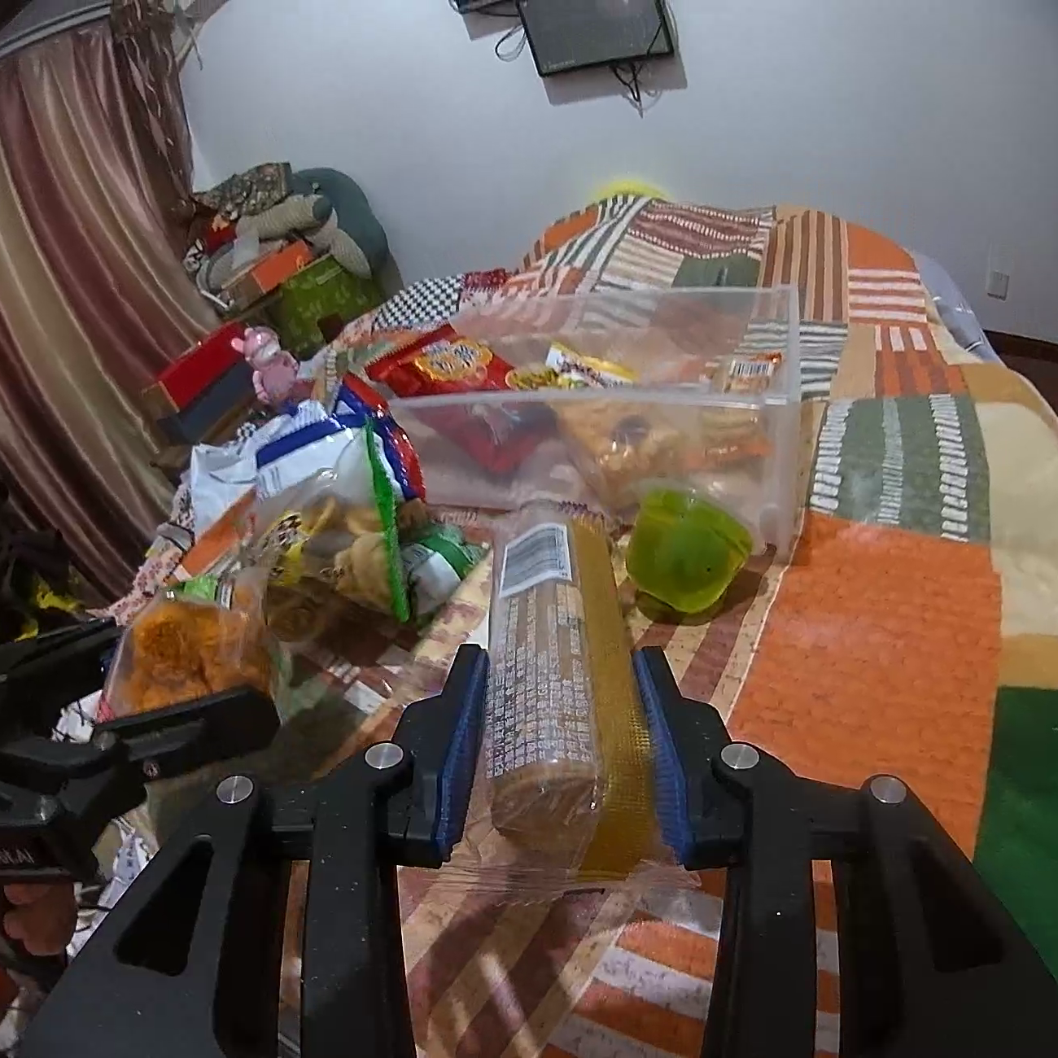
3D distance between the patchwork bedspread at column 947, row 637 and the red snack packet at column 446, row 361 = 32.2 centimetres.
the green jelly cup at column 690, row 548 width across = 4.6 centimetres.
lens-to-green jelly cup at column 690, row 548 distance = 19.1 centimetres.
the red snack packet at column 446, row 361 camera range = 31.7 centimetres.
